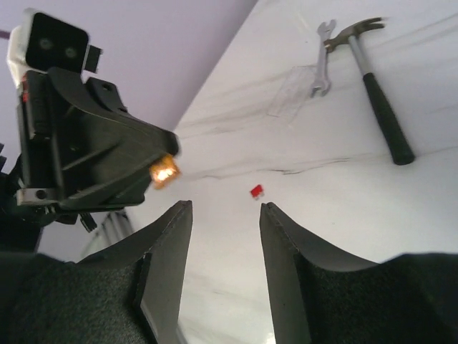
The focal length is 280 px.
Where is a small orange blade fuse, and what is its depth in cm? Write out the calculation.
Pixel: (164, 171)
Edge pixels: (152, 180), (175, 163)
Span in pixels = sqrt((175 - 152)^2 + (180 - 163)^2) = 29 px
Actual span ≈ 1.6 cm
Distance = focal length * actual span / span in pixels = 280 * 1.6 / 29 = 15.4 cm
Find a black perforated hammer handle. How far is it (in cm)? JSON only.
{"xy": [403, 155], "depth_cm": 28.4}
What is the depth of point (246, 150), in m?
0.478
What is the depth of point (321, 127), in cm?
39.1
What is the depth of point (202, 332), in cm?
38.0
